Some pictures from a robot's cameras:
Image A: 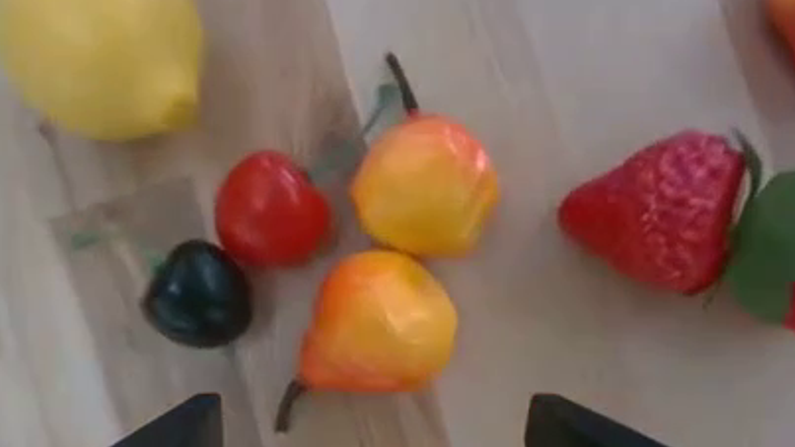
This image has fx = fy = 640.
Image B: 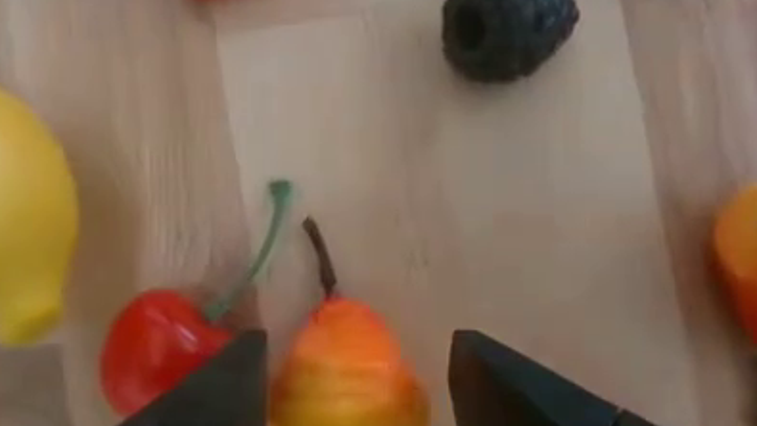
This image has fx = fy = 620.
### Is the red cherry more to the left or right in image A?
left

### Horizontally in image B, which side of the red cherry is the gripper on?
right

